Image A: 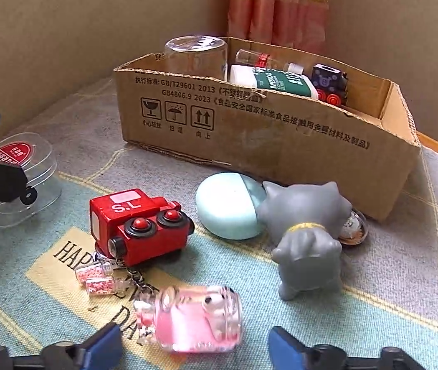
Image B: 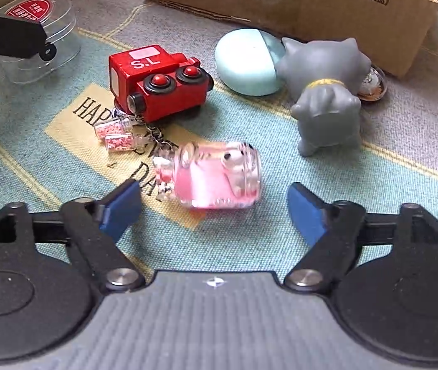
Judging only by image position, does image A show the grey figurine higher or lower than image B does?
lower
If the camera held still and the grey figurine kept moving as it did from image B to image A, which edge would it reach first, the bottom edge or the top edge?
the bottom edge
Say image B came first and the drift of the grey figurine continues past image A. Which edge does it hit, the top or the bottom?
the bottom
